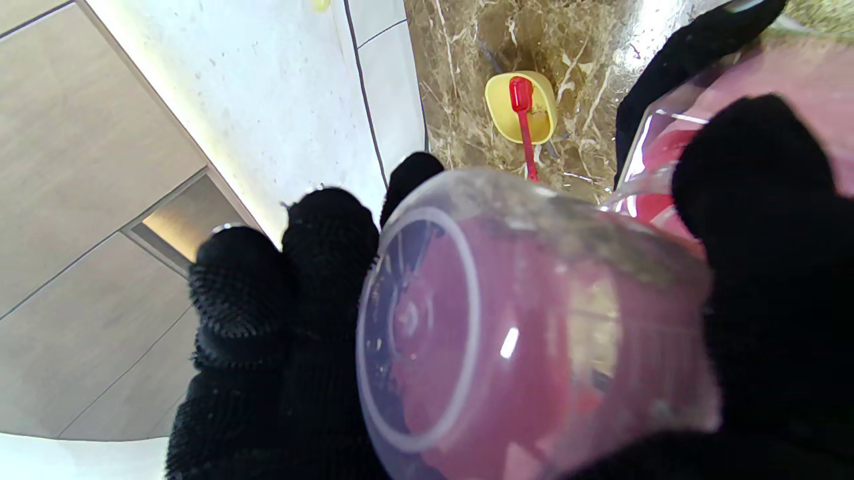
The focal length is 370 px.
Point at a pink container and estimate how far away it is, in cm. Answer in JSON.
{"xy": [532, 354], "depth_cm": 6.1}
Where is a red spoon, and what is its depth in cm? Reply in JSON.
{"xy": [520, 84], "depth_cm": 43.4}
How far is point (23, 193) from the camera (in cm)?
41.1
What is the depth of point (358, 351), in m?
0.085
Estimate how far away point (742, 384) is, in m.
0.048
